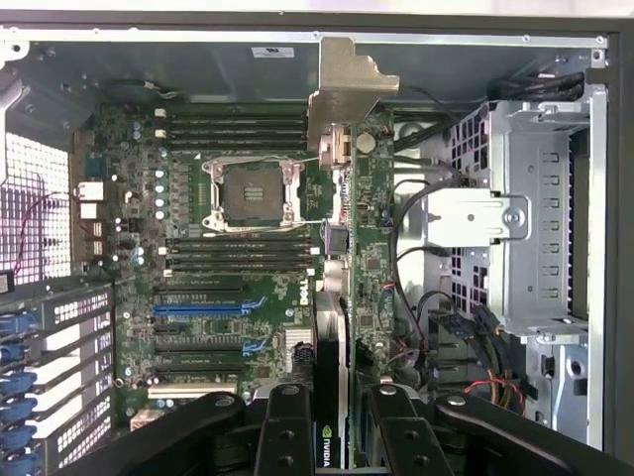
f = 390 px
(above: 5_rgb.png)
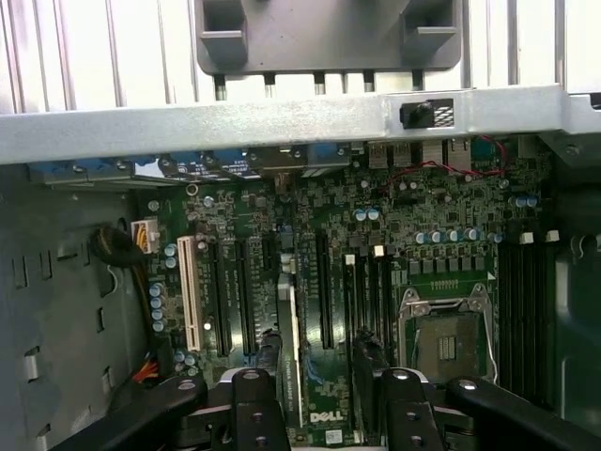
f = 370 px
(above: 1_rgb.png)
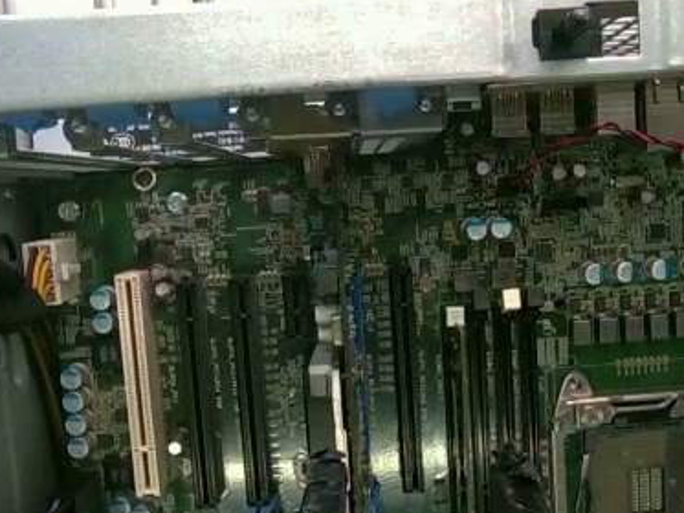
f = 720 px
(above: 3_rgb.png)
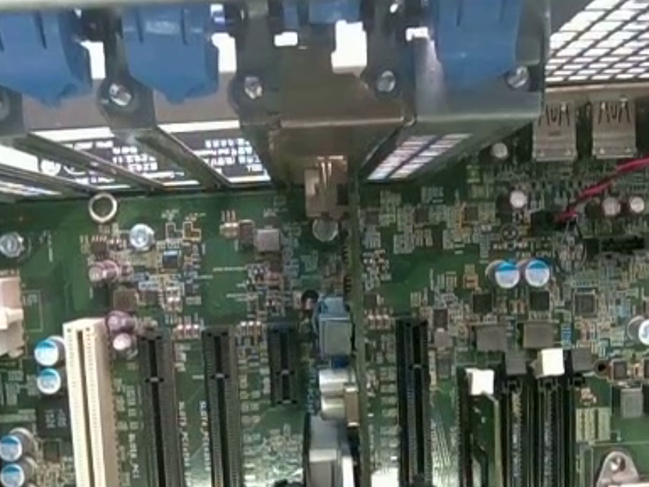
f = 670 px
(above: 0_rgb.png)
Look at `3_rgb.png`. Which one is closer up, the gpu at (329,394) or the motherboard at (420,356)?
The gpu is closer to the camera.
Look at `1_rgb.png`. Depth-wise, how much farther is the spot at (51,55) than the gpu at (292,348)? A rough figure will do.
7 cm.
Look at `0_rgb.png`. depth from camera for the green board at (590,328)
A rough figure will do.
About 22 cm from the camera.
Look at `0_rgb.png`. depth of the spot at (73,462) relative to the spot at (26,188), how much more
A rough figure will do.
3 cm behind.
